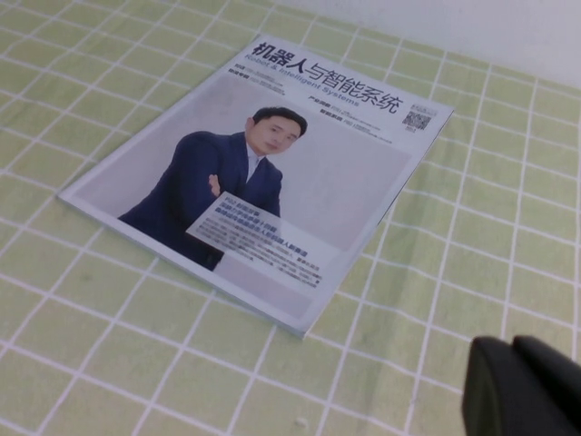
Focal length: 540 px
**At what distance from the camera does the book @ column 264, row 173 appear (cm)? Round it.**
It's roughly 45cm from the lens.

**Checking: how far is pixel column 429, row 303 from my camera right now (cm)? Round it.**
It's roughly 38cm from the lens.

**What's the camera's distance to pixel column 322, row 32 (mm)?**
594mm, roughly.

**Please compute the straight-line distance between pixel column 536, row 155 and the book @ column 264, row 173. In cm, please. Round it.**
About 25cm, straight-line.

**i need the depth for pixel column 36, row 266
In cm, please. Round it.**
Roughly 37cm from the viewpoint.

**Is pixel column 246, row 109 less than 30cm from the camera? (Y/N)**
N

